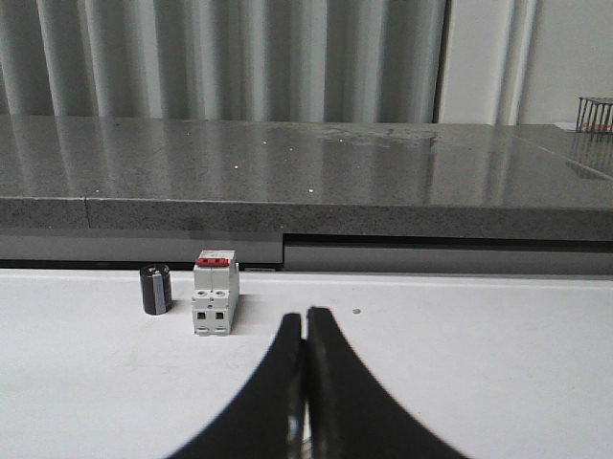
[request] does the gripper need to shift right to line up with the dark cylinder at (154,274)
[reply] no
[request] What advance is still needed to bring the fingertips level with the dark cylinder at (154,274)?
[reply] 326 millimetres
